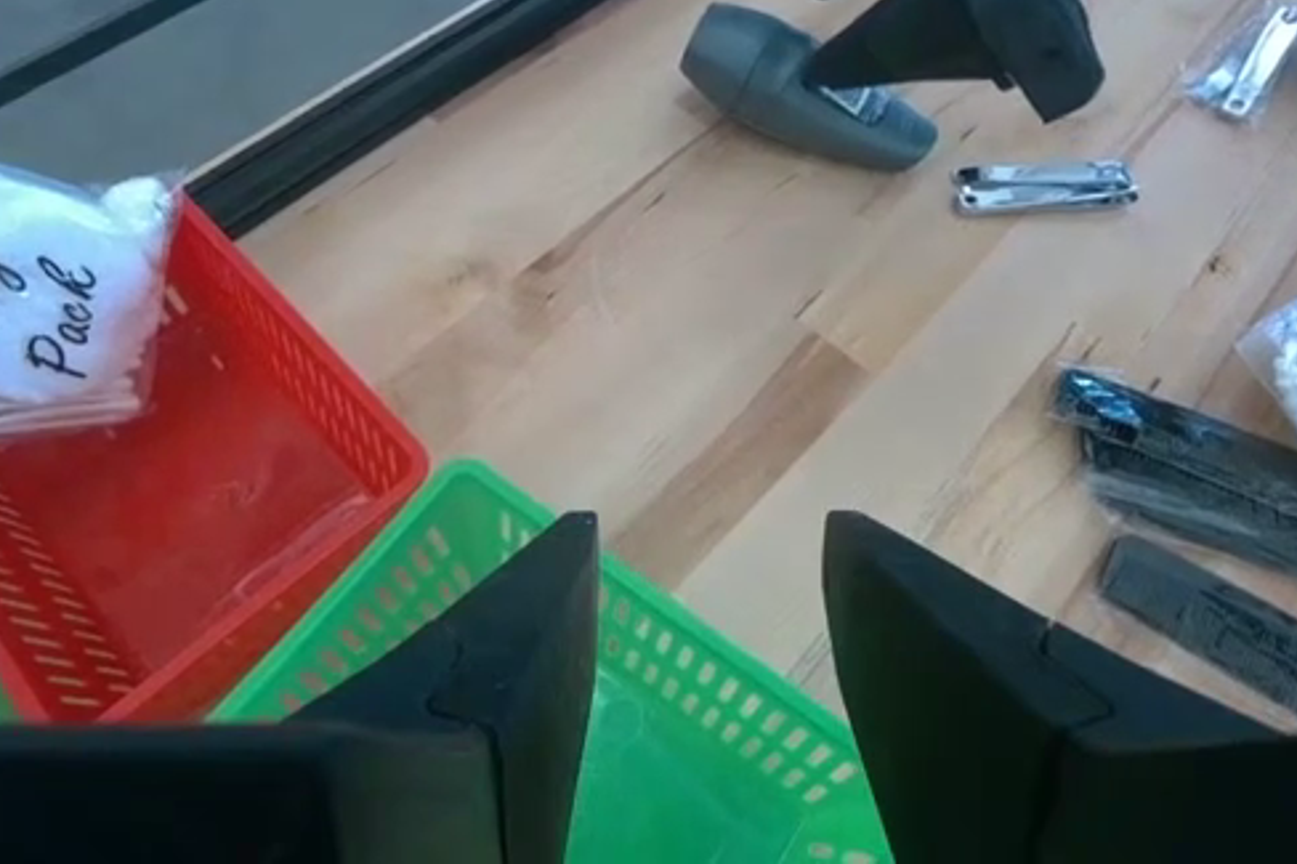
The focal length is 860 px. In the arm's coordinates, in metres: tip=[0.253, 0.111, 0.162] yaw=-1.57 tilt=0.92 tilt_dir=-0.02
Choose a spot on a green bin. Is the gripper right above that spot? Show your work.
Green bin: pixel (668, 708)
Where the gripper would land: (667, 773)
Offset right in the picture ≈ 0.000 m
Offset up in the picture ≈ 0.017 m
Picture right, in the arm's axes = (cos(yaw), sin(yaw)) = (cos(-1.57), sin(-1.57)) = (0.001, -1.000)
Picture up, in the arm's axes = (-sin(yaw), cos(yaw)) = (1.000, 0.001)
Move = offset right * picture right + offset up * picture up = 0.000 * (0.001, -1.000) + 0.017 * (1.000, 0.001) = (0.017, 0.000) m
Goal = tip + move = (0.253, 0.111) + (0.017, 0.000) = (0.270, 0.111) m
Length of the move = sqrt(0.017^2 + 0.000^2) = 0.017 m
Lined up (within 0.02 m)? 0.017 < 0.02, so yes
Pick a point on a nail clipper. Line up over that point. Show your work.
Nail clipper: pixel (1045, 182)
Where the gripper would land: (667, 773)
Offset right in the picture ≈ 0.168 m
Offset up in the picture ≈ 0.235 m
Picture right, in the arm's axes = (cos(yaw), sin(yaw)) = (cos(-1.57), sin(-1.57)) = (0.001, -1.000)
Picture up, in the arm's axes = (-sin(yaw), cos(yaw)) = (1.000, 0.001)
Move = offset right * picture right + offset up * picture up = 0.168 * (0.001, -1.000) + 0.235 * (1.000, 0.001) = (0.235, -0.168) m
Goal = tip + move = (0.253, 0.111) + (0.235, -0.168) = (0.488, -0.057) m
Length of the move = sqrt(0.235^2 + (-0.168)^2) = 0.289 m
Lined up before moving (within 0.02 m)? 0.289 >= 0.02, so no
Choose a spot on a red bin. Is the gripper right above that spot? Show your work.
Red bin: pixel (192, 519)
Where the gripper would land: (667, 773)
Offset right in the picture ≈ -0.157 m
Offset up in the picture ≈ 0.077 m
Picture right, in the arm's axes = (cos(yaw), sin(yaw)) = (cos(-1.57), sin(-1.57)) = (0.001, -1.000)
Picture up, in the arm's axes = (-sin(yaw), cos(yaw)) = (1.000, 0.001)
Move = offset right * picture right + offset up * picture up = -0.157 * (0.001, -1.000) + 0.077 * (1.000, 0.001) = (0.077, 0.157) m
Goal = tip + move = (0.253, 0.111) + (0.077, 0.157) = (0.330, 0.268) m
Length of the move = sqrt(0.077^2 + 0.157^2) = 0.175 m
Lined up (within 0.02 m)? 0.175 >= 0.02, so no
